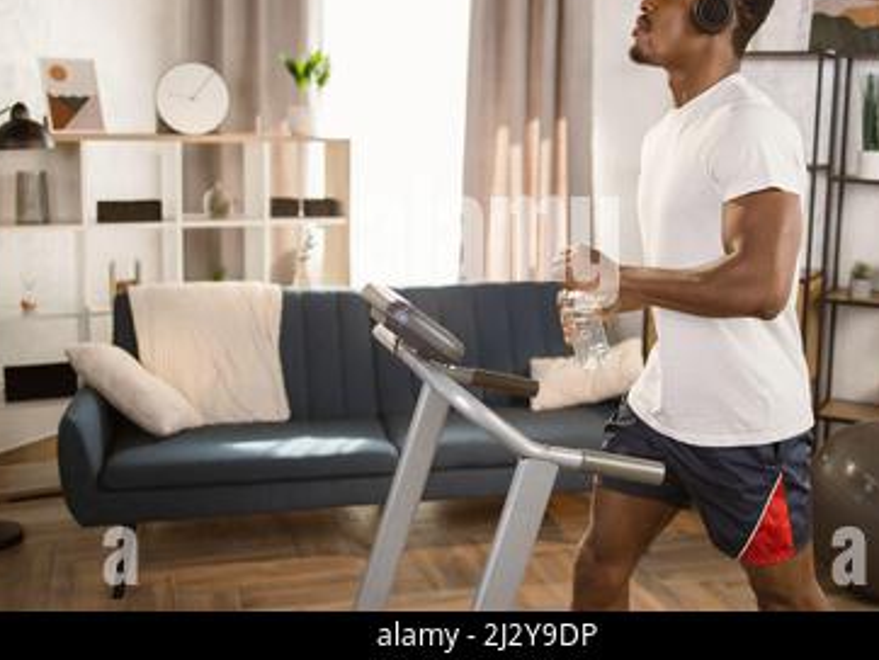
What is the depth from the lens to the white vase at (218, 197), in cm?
438.7
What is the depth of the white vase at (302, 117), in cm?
441.4
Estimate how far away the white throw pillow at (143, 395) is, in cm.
343.1
